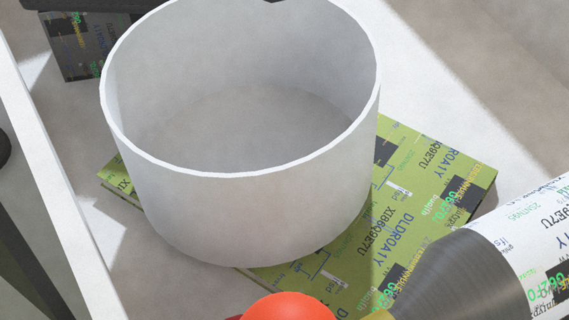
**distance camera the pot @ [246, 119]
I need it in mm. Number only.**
533

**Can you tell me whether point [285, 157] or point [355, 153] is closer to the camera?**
point [355, 153]

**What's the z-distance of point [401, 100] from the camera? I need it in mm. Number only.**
566

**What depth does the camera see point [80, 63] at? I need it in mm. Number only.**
574

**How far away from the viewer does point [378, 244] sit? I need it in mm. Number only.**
475

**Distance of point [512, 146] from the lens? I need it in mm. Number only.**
536

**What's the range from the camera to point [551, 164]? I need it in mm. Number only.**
526

